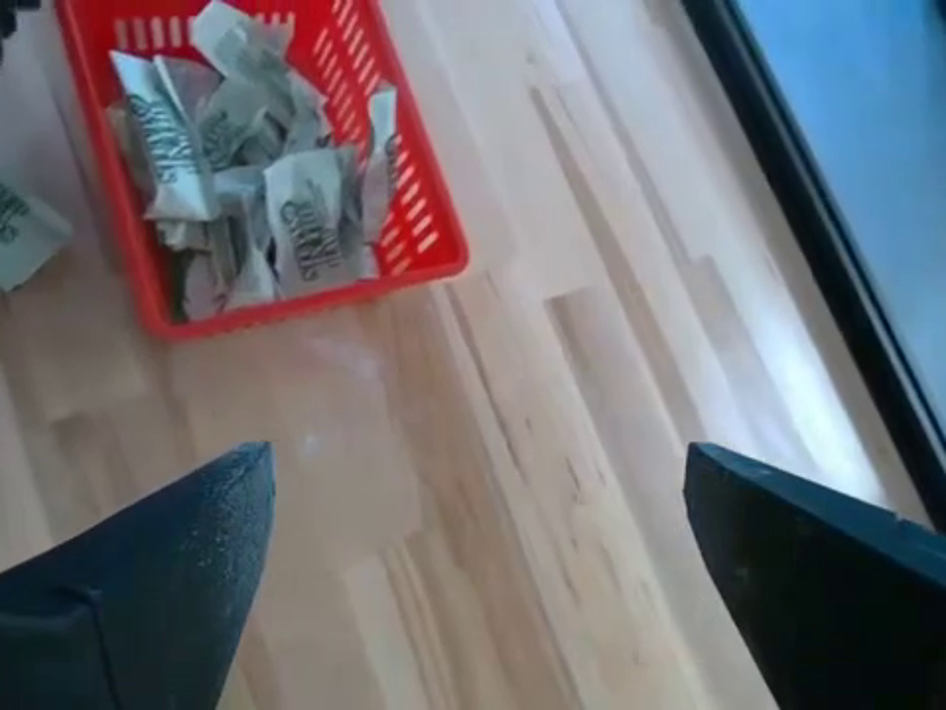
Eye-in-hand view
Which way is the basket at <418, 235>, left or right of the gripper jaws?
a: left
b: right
a
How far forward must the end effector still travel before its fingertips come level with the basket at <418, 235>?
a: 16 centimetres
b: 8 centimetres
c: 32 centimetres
a
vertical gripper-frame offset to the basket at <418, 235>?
1 centimetre up
